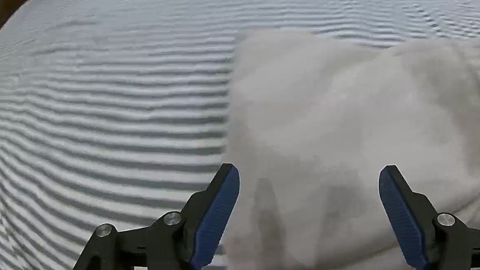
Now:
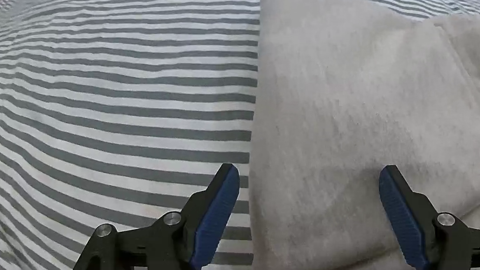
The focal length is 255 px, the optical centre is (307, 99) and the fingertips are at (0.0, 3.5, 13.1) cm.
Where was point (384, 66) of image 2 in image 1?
[340, 101]
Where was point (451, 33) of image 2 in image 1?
[412, 61]
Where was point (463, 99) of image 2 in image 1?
[418, 127]
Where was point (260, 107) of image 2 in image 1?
[232, 143]
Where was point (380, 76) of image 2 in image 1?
[336, 111]
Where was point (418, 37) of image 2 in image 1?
[377, 69]
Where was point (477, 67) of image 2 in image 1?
[437, 92]
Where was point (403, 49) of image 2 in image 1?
[361, 83]
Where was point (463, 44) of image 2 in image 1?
[424, 71]
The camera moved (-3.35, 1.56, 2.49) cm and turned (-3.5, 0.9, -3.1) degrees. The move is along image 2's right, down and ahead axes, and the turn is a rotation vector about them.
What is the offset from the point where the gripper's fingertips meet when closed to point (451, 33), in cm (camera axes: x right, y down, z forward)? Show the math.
Same point in image 1: (412, 61)
Lens distortion: too large to triangulate
Depth by eye ~ 20.6 cm
Right of the camera ~ 13.6 cm
Down from the camera ~ -6.3 cm
From the fingertips = (right, down, depth) - fingertips = (13.6, -6.3, 20.6) - (0.0, 3.5, 13.1) = (13.6, -9.8, 7.5) cm
Between the fingers? no
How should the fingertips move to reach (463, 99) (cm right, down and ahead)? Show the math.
Same point in image 1: (418, 127)
Lens distortion: too large to triangulate
Depth by eye ~ 16.3 cm
Right of the camera ~ 11.6 cm
Down from the camera ~ 0.0 cm
From the fingertips = (right, down, depth) - fingertips = (11.6, 0.0, 16.3) - (0.0, 3.5, 13.1) = (11.6, -3.5, 3.2) cm
Between the fingers? no
